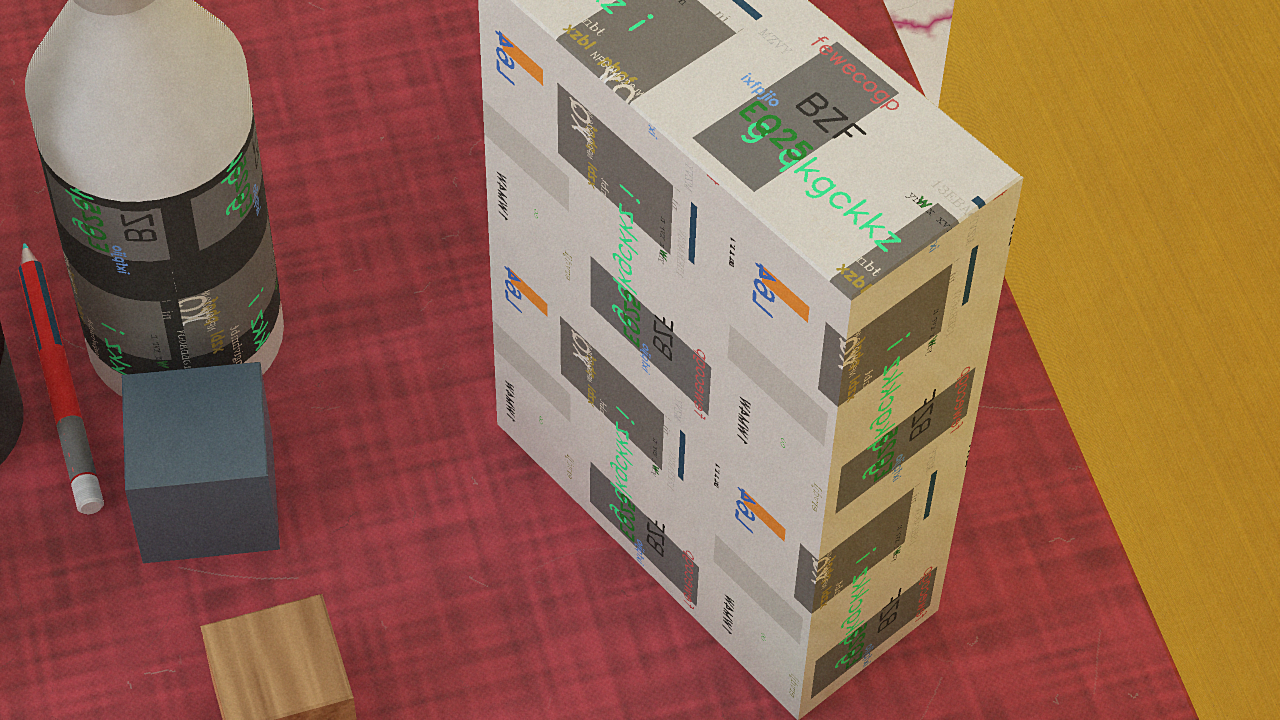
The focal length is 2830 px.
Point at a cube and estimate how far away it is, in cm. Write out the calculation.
Location: (199, 462)
Edge pixels: (189, 369), (207, 556)
Span in the image = sqrt((207 - 189)^2 + (556 - 369)^2) = 188 px
Physical span: about 6.1 cm
Distance = focal length * physical span / span in the image = 2830 * 6.1 / 188 = 91.8 cm
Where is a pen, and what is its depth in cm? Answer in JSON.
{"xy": [60, 384], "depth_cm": 94.7}
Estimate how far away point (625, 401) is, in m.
0.85
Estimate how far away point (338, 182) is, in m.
1.01
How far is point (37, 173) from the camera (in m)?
1.01
